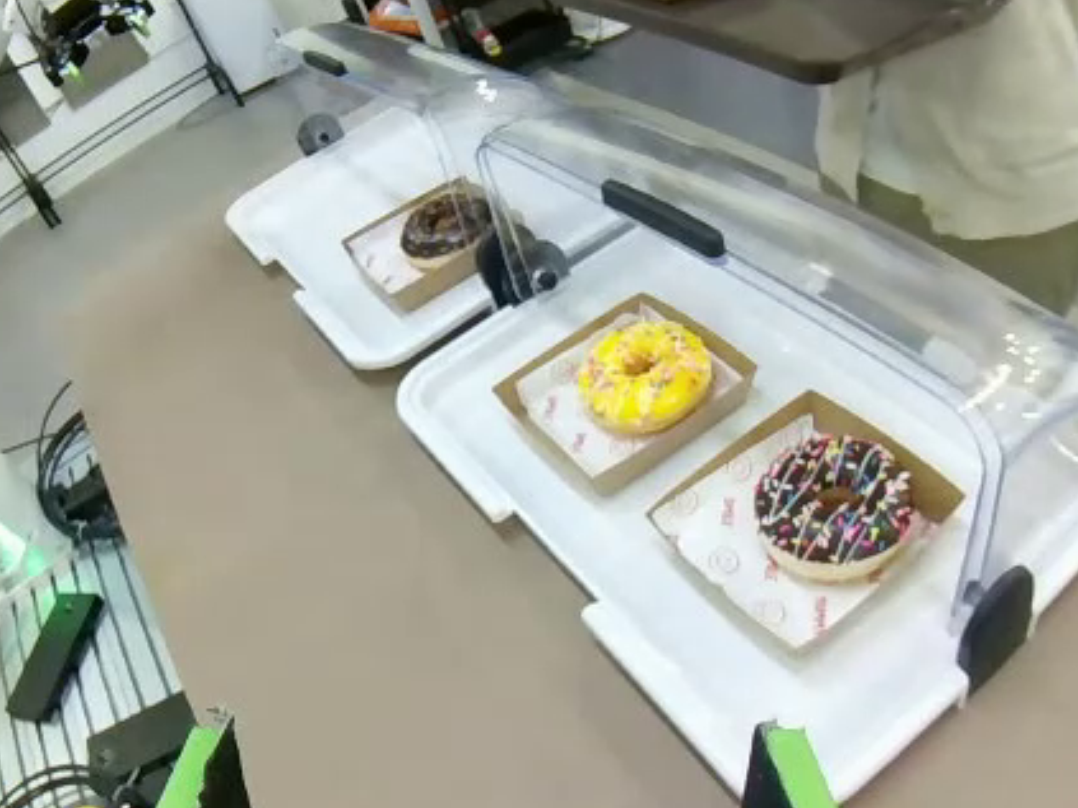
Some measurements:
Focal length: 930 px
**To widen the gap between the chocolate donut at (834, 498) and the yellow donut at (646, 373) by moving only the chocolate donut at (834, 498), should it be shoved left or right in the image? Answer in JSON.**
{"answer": "right"}

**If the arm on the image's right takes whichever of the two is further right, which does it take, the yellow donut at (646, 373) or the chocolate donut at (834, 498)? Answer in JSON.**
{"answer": "the chocolate donut"}

